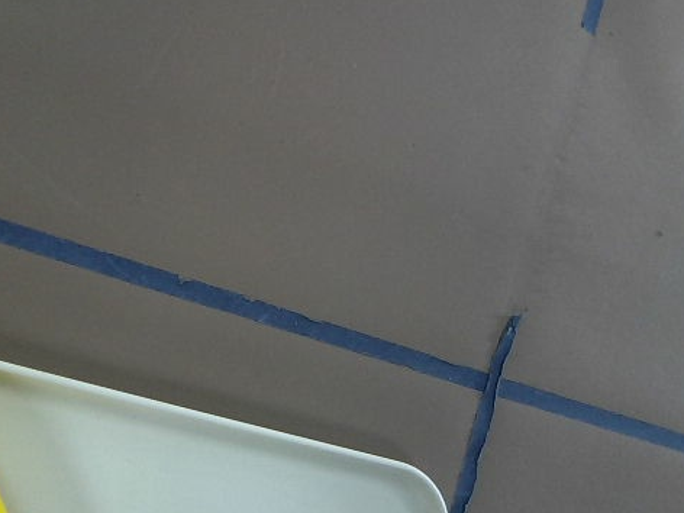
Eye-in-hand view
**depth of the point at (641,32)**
I'd say 38.8 centimetres.

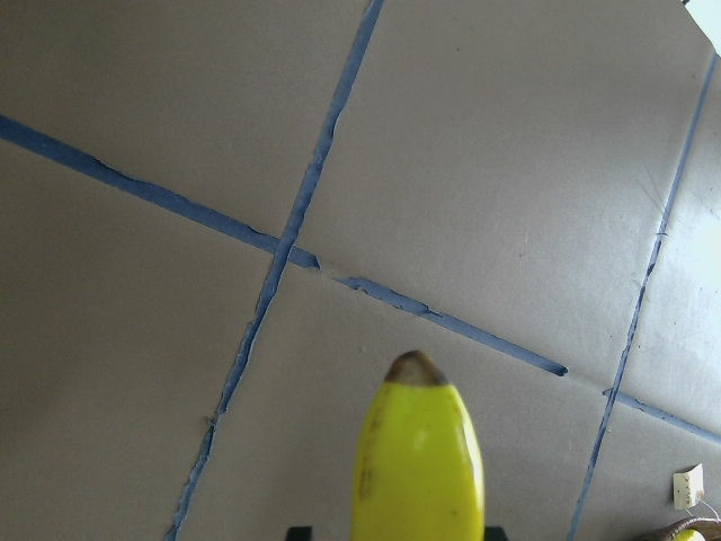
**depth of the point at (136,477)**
I'd say 28.6 centimetres.

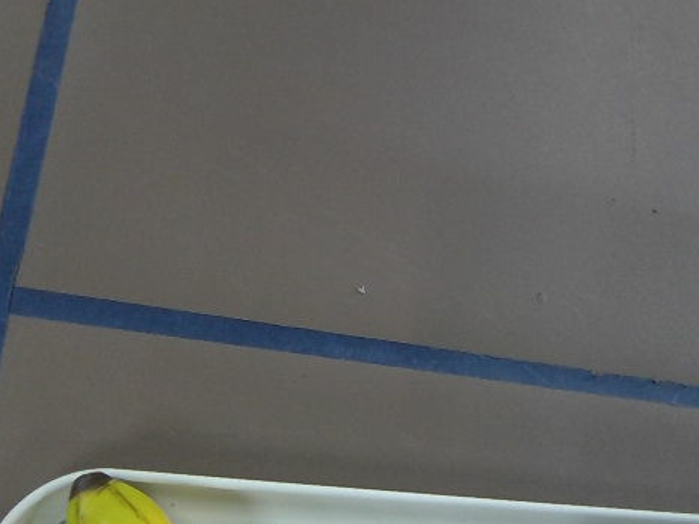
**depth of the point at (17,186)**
I'd say 25.5 centimetres.

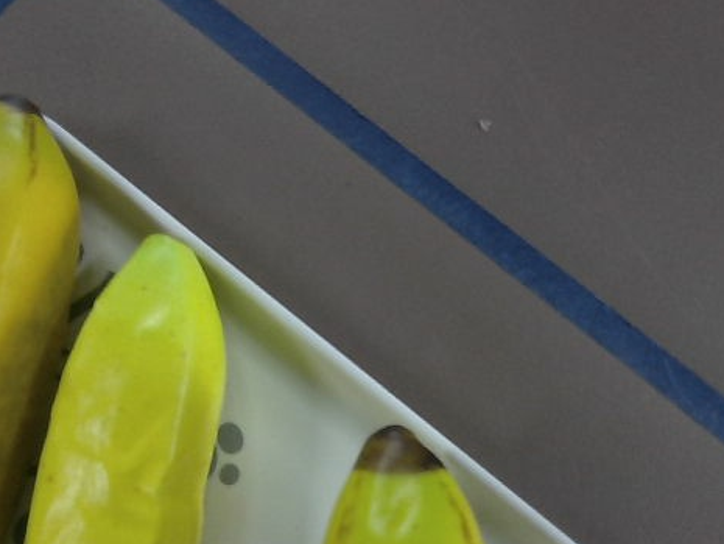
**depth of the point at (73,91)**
I'd say 19.7 centimetres.

